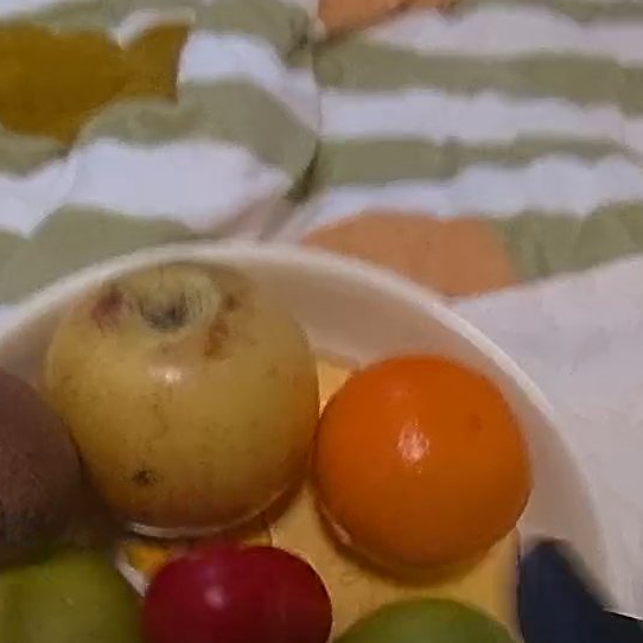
Not the length, the width: how wide is the smaller mandarin seen at [425, 479]? 0.055 m
In this picture, how far from the camera is the smaller mandarin seen at [425, 479]? 0.169 m
